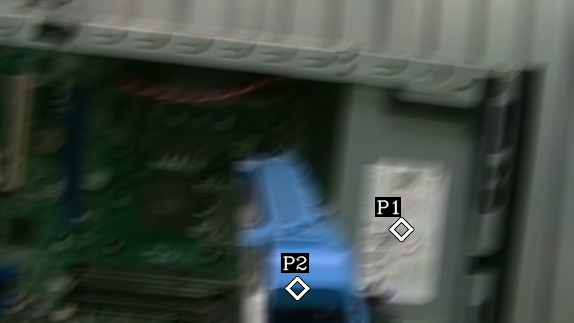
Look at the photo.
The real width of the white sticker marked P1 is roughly 4.2 centimetres.
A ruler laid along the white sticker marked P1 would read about 7.7 centimetres.
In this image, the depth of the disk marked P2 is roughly 13.1 centimetres.
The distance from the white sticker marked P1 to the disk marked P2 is 24.3 centimetres.
